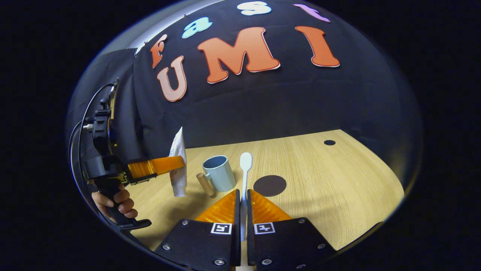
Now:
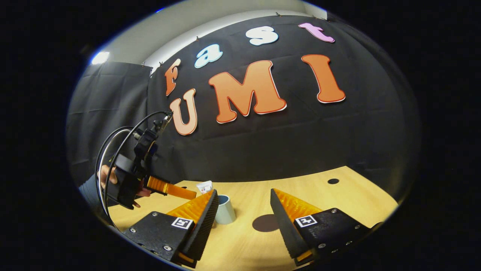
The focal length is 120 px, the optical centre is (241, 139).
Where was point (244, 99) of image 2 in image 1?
[236, 59]
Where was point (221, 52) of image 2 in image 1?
[210, 23]
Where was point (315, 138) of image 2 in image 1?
[309, 98]
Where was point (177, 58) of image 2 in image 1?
[163, 34]
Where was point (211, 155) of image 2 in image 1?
[203, 118]
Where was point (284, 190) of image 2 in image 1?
[281, 148]
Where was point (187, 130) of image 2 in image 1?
[177, 95]
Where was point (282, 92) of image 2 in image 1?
[276, 53]
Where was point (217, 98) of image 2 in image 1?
[206, 60]
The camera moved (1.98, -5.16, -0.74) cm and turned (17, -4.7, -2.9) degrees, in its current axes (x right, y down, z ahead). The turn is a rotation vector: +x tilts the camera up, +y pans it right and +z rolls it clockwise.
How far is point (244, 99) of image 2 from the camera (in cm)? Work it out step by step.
In image 1: (236, 59)
Lens distortion: too large to triangulate
Depth ≈ 55.5 cm
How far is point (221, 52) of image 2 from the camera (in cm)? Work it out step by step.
In image 1: (210, 23)
Lens distortion: too large to triangulate
Depth ≈ 57.5 cm
